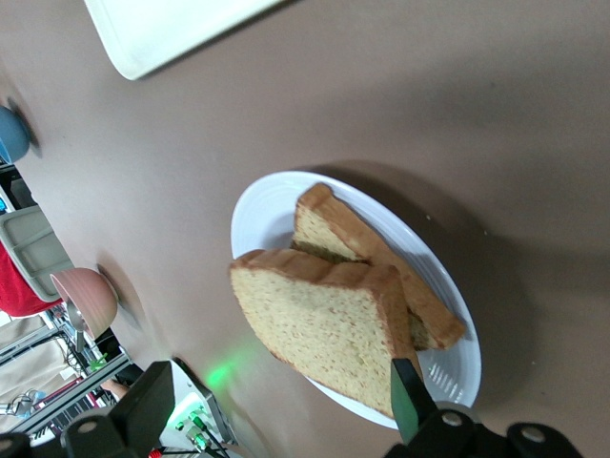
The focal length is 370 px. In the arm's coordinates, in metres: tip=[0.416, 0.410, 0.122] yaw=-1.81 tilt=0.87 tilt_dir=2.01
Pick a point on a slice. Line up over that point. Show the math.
Slice: at (331, 320)
Where the gripper would land: (351, 302)
Error right in the image ≈ -0.014 m
Error up in the image ≈ -0.024 m
Image right, in the arm's axes = (cos(yaw), sin(yaw)) = (cos(-1.81), sin(-1.81)) = (-0.237, -0.972)
Image up, in the arm's axes = (-sin(yaw), cos(yaw)) = (0.972, -0.237)
Move = error right × image right + error up × image up = -0.014 × (-0.237, -0.972) + (-0.024) × (0.972, -0.237) = (-0.020, 0.019) m
Target = tip + move = (0.416, 0.410) + (-0.020, 0.019) = (0.396, 0.429) m
Length of the move = √((-0.020)² + 0.019²) = 0.028 m
Lined up before the move (within 0.02 m)? 0.028 ≥ 0.02, so no
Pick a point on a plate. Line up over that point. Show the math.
Plate: at (263, 214)
Where the gripper would land: (351, 302)
Error right in the image ≈ -0.111 m
Error up in the image ≈ -0.010 m, after correcting for the viewing angle (in raw pixels, the point is above the landing spot)
Image right, in the arm's axes = (cos(yaw), sin(yaw)) = (cos(-1.81), sin(-1.81)) = (-0.237, -0.972)
Image up, in the arm's axes = (-sin(yaw), cos(yaw)) = (0.972, -0.237)
Move = error right × image right + error up × image up = -0.111 × (-0.237, -0.972) + (-0.010) × (0.972, -0.237) = (0.017, 0.110) m
Target = tip + move = (0.416, 0.410) + (0.017, 0.110) = (0.433, 0.520) m
Length of the move = √(0.017² + 0.110²) = 0.111 m
Lined up before the move (within 0.02 m)? 0.111 ≥ 0.02, so no
